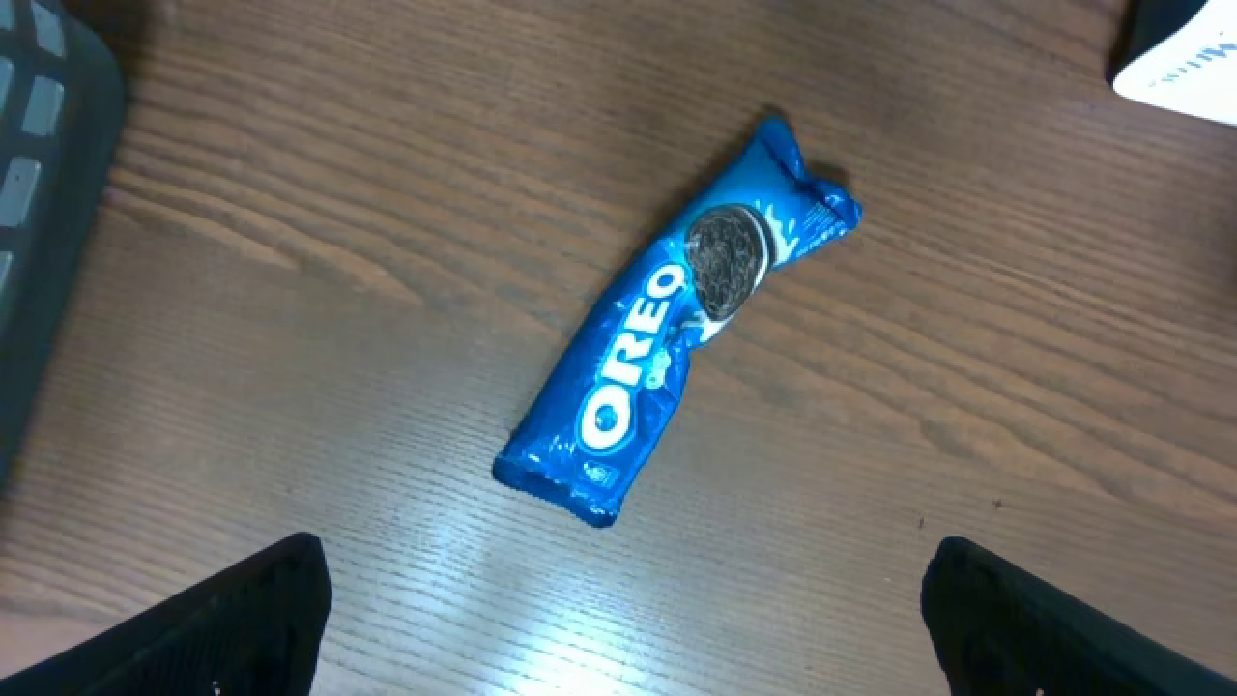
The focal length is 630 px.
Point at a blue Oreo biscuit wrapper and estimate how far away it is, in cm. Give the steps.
Position in the image: (770, 211)
Opposite edges: (537, 494), (805, 166)
Apparent size = sqrt((805 - 537)^2 + (494 - 166)^2) = 424 px
Physical size: about 18.7 cm
Distance = focal length * physical size / apparent size = 630 * 18.7 / 424 = 27.8 cm
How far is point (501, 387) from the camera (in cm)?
29.5
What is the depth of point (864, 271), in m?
0.29
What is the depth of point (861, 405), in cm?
29.9
